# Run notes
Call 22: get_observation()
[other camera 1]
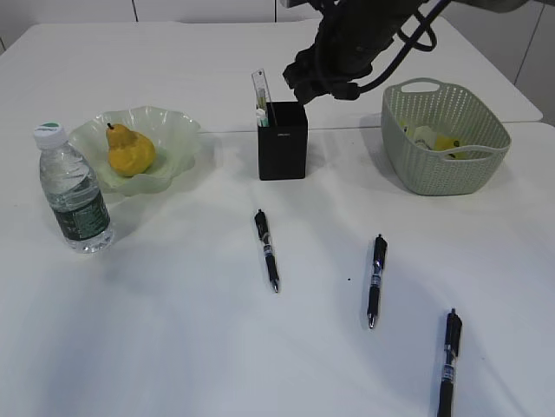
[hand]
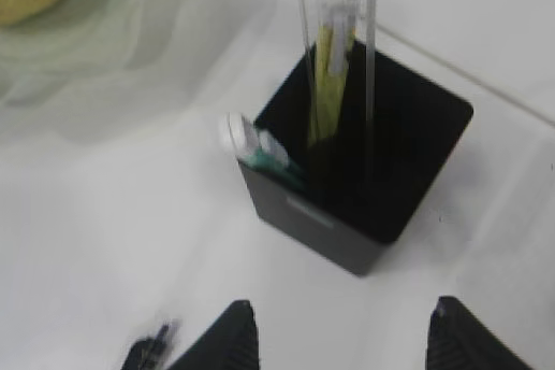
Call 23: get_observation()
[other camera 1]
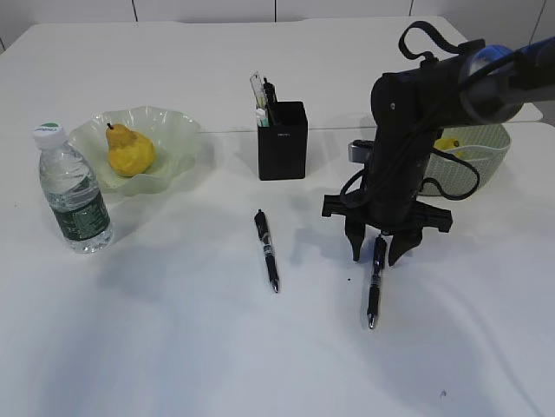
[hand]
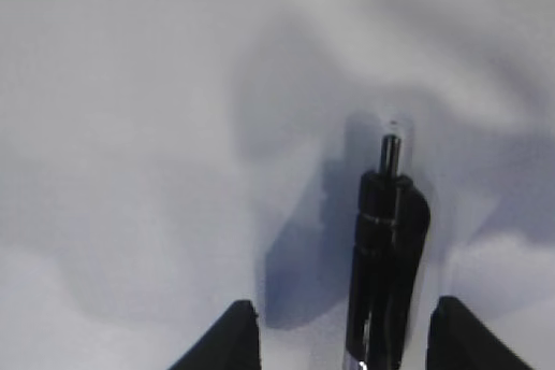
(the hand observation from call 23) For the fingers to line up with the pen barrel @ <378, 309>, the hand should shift 0.9 cm to the right.
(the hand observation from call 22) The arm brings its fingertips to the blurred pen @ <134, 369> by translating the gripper 10.3 cm to the left, 11.5 cm down and 11.4 cm forward.
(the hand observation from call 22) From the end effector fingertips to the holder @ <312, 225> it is 11.7 cm.
